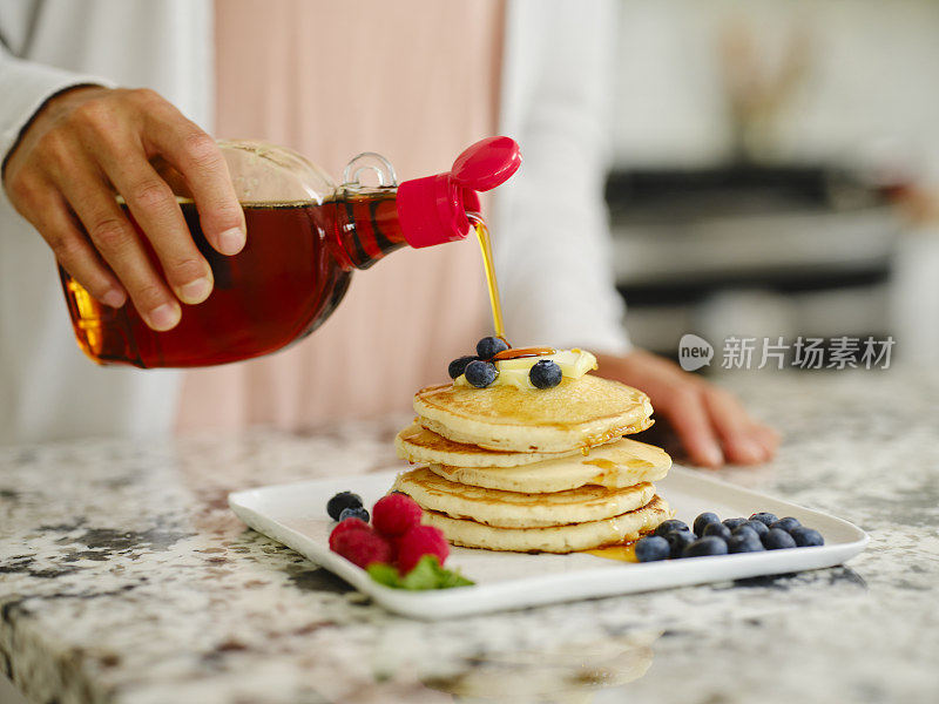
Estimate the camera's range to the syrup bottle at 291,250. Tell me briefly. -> Roughly 0.70 m from the viewpoint.
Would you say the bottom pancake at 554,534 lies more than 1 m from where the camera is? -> No
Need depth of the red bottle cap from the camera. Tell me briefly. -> 0.65 m from the camera.
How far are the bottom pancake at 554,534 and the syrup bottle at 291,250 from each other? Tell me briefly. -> About 0.17 m, straight-line.
